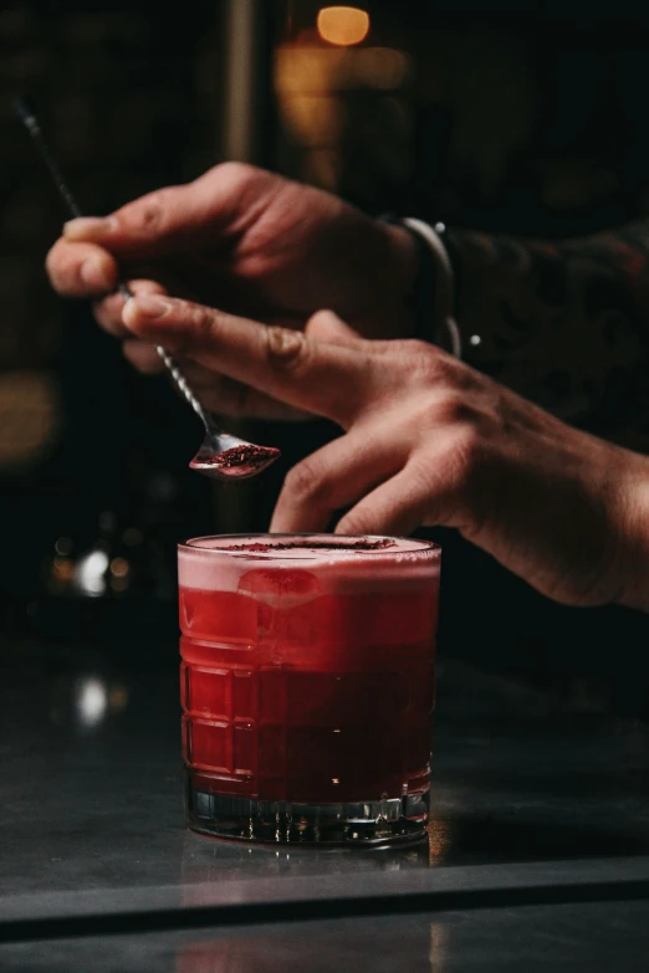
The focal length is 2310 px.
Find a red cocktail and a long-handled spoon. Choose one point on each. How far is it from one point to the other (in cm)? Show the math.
Red cocktail: at (308, 686), depth ≈ 65.2 cm
Long-handled spoon: at (216, 441), depth ≈ 74.8 cm
Gap across the image ≈ 7.7 cm
Depth gap = 74.8 - 65.2 = 9.6 cm
Straight-line distance = √(gap across the image² + depth gap²) = √(7.7² + 9.6²) = 12.3 cm
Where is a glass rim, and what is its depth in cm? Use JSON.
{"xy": [307, 533], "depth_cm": 68.6}
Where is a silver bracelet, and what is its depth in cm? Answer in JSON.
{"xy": [439, 278], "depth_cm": 101.4}
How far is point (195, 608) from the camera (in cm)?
66.8
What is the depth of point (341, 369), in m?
0.755
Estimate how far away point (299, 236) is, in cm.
97.6
